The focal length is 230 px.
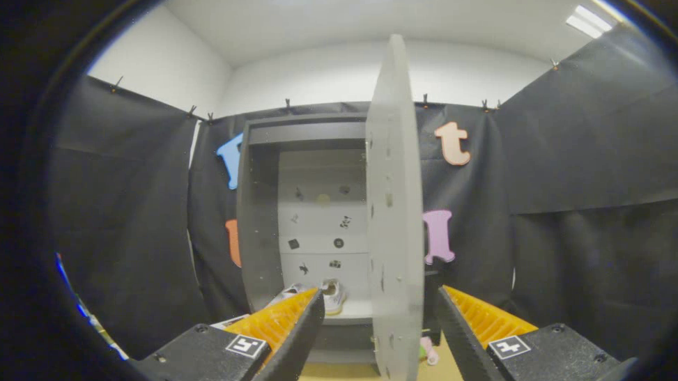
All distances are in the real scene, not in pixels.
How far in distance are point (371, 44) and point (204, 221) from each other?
1914 millimetres

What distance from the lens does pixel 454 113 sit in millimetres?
1136

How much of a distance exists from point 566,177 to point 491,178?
455mm

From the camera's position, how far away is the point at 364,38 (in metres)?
1.590

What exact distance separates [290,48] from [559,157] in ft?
7.241

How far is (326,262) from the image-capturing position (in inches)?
32.05

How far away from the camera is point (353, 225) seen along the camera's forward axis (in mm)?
840

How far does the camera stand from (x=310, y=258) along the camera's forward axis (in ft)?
2.701

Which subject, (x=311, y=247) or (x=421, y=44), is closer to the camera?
(x=311, y=247)

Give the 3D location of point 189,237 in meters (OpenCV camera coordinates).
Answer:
(-0.800, 0.254, 0.986)

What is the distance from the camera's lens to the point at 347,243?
825 millimetres

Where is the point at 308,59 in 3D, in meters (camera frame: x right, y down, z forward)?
(-0.311, -1.257, 1.610)

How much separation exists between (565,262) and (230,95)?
2.558m

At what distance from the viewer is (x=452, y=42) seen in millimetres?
1378

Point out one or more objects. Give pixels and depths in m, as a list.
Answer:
- grey shoe cabinet [260, 227]: 0.692 m

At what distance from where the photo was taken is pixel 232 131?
111.9 cm

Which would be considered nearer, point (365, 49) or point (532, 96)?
point (532, 96)
